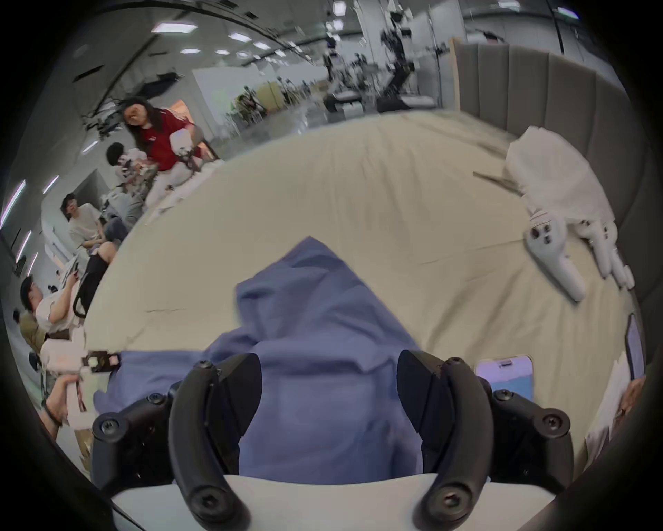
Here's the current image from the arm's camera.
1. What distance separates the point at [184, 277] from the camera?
The distance from the camera to the point at [184, 277] is 0.304 m.
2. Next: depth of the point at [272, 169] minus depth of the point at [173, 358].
The distance from the camera to the point at [272, 169] exceeds that to the point at [173, 358] by 0.275 m.
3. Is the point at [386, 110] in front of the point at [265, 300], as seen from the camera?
no
